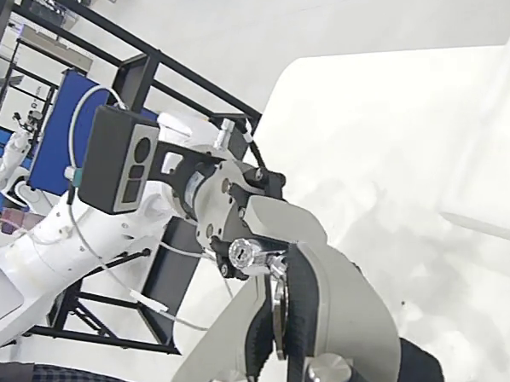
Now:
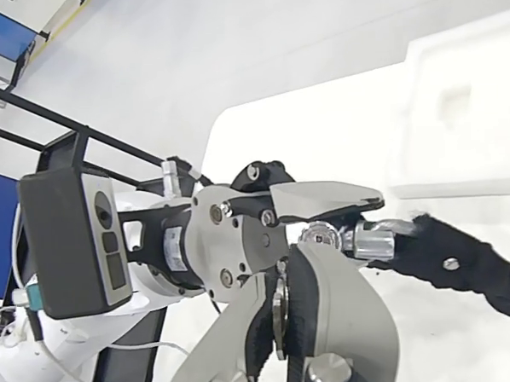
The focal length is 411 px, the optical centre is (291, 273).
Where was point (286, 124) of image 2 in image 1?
[355, 92]
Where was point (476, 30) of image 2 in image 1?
out of view
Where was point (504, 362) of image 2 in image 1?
out of view
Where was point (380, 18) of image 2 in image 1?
out of view
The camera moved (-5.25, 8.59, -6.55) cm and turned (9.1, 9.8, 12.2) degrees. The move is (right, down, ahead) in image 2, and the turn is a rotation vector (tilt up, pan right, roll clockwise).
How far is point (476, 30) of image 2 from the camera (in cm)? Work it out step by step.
Match in image 1: out of view, so can't triangulate
Depth ≈ 46.7 cm
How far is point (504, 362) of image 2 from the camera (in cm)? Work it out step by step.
Match in image 1: out of view, so can't triangulate
Depth ≈ 41.7 cm
